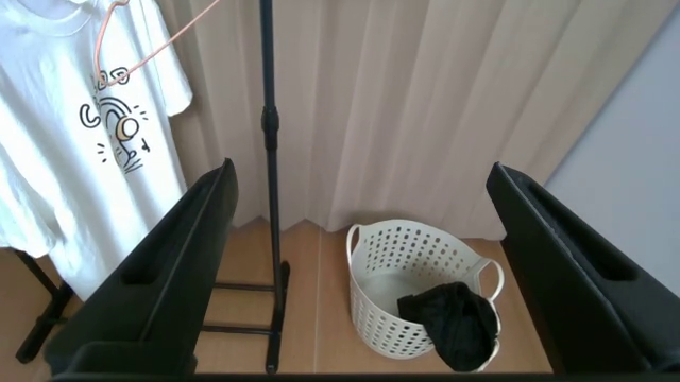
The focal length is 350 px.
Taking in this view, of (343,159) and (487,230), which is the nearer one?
(343,159)

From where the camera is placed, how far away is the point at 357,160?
1255 millimetres

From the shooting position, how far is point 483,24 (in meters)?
0.91

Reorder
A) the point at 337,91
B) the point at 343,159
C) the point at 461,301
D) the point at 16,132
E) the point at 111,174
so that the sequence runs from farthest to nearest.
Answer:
1. the point at 343,159
2. the point at 337,91
3. the point at 461,301
4. the point at 111,174
5. the point at 16,132

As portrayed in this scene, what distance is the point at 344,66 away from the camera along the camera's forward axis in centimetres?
99.6

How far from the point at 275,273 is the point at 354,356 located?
41.3cm

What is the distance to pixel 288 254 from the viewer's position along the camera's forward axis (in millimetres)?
1437

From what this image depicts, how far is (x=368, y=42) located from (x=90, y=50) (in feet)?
2.07

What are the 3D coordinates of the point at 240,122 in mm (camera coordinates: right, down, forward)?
(-333, -232, 1157)

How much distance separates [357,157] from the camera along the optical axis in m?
1.25

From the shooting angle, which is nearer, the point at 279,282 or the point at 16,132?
the point at 16,132

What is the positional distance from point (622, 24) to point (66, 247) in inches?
56.21

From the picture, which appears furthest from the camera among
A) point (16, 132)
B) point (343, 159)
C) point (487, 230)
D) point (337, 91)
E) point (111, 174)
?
point (487, 230)

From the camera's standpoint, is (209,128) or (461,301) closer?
(461,301)

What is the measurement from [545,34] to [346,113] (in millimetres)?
575

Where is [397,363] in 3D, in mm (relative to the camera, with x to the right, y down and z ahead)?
(191, 577, 1173)

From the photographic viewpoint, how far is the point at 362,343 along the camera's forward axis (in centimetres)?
120.8

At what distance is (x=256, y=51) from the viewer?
1.00 m

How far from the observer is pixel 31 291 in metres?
1.21

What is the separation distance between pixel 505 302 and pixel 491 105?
799 mm

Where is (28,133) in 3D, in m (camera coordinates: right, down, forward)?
(-0.515, -0.097, 0.565)

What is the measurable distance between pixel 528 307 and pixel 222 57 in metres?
1.43

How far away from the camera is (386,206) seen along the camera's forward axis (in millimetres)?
1422
